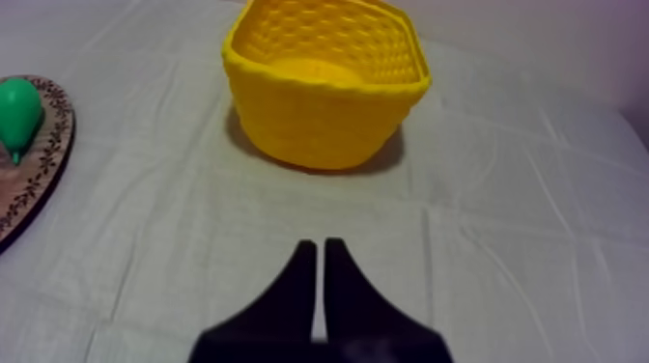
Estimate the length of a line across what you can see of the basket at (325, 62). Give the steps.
True size ~ 15.9 cm
Edge pixels: (230, 84), (429, 84)
Apparent size = 429 - 230 = 199 px
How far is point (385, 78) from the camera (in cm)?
39.9
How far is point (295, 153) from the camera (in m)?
0.321
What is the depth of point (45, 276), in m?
0.217
